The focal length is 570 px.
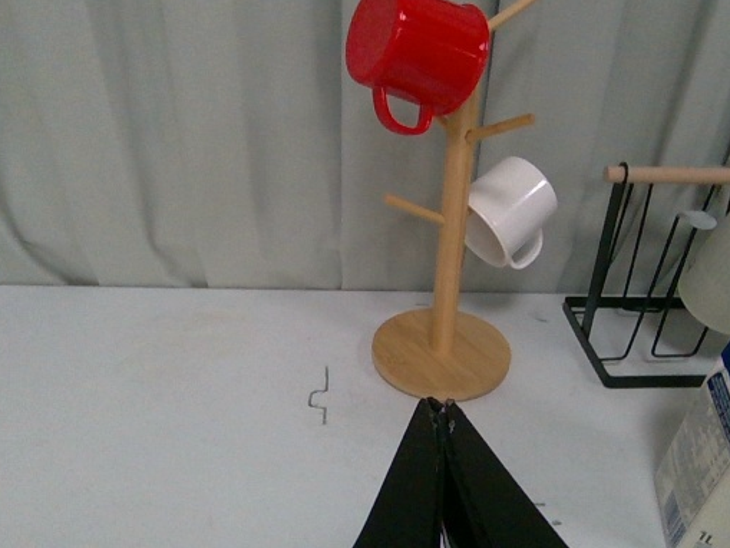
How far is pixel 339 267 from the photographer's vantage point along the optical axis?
59.4 cm

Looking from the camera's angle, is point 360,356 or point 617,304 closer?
point 360,356

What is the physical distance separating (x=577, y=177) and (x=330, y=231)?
0.779 feet

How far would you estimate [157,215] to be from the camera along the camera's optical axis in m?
0.556

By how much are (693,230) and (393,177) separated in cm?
25.1

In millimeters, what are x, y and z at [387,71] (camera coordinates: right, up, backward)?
(14, 121, -344)

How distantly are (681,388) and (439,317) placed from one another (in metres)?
0.221

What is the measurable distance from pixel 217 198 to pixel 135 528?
11.38 inches

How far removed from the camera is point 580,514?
1.241 feet

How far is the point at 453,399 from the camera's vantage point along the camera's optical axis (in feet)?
1.531

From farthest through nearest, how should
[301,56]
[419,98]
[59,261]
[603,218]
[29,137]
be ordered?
[59,261] → [603,218] → [29,137] → [301,56] → [419,98]

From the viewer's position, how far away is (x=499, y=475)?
0.256ft

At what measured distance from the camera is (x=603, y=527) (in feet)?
1.212

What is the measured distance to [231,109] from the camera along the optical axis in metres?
0.484

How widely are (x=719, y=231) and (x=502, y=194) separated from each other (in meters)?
0.165

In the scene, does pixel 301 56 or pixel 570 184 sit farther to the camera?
pixel 570 184

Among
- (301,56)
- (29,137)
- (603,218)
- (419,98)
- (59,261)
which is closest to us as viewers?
(419,98)

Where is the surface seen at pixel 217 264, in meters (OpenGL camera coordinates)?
(-0.152, 0.009, -0.592)

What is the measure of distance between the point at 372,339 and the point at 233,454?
0.177 meters

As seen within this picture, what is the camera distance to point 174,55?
0.456 metres

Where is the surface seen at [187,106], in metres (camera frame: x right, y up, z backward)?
(-0.148, 0.139, -0.481)

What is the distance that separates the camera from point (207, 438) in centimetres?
43.8

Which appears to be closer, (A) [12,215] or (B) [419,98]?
(B) [419,98]
